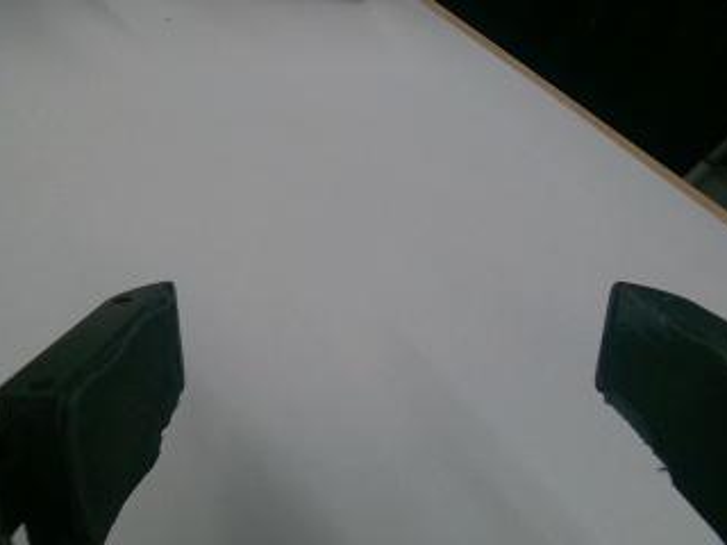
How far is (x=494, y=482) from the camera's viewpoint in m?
0.155

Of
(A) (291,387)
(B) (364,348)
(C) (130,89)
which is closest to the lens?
(A) (291,387)

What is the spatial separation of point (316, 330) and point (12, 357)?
0.088 meters

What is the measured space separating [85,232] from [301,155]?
0.108 meters

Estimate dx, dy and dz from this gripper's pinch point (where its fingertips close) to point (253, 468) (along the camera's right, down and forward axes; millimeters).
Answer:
(-35, 46, 19)

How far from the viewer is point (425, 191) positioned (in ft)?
0.842

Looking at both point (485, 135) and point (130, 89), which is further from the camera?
point (485, 135)

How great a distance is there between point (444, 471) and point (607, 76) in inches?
65.40

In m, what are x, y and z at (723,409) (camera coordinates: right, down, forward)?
(0.049, 0.019, 0.068)

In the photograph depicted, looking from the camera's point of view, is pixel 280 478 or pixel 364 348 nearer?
pixel 280 478

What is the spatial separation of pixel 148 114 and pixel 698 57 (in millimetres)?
1633

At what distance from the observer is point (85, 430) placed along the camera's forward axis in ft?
0.195

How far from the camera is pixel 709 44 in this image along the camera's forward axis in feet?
4.437

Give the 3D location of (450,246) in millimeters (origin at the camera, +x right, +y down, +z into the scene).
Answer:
(41, -12, 231)

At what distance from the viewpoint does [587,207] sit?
31.1 centimetres

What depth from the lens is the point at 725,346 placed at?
0.070m

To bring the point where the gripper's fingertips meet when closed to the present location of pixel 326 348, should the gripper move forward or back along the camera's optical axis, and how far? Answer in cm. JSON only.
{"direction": "forward", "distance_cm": 5.4}

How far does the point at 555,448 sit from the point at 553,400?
0.067ft

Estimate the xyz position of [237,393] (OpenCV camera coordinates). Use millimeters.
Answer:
(-37, 36, 144)

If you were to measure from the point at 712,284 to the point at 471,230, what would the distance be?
16.6 cm

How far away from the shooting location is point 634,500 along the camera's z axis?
170mm

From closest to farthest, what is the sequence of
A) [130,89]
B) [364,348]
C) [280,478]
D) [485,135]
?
[280,478] → [364,348] → [130,89] → [485,135]

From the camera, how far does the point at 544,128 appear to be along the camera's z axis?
1.240 ft

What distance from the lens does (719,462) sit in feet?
0.227

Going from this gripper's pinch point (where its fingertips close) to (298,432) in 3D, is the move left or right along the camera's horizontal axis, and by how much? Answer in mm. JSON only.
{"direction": "left", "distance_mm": 24}

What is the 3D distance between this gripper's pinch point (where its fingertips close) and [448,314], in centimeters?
9.2

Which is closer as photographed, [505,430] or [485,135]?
[505,430]
